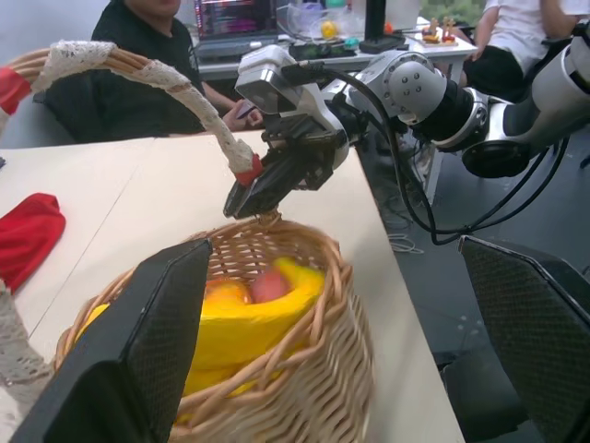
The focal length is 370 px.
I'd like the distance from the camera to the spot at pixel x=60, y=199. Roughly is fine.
572 mm.
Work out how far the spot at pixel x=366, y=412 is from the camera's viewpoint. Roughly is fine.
276 mm.
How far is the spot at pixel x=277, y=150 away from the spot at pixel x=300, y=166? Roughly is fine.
22 mm.
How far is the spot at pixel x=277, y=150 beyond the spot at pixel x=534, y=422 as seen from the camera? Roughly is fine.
231 mm.
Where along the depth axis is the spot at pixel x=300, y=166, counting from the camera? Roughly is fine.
304 mm.
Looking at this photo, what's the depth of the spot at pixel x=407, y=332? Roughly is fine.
337 mm.
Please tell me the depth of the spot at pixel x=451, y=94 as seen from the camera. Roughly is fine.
329 mm.
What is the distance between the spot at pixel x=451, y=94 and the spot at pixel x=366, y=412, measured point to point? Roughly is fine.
281 mm.
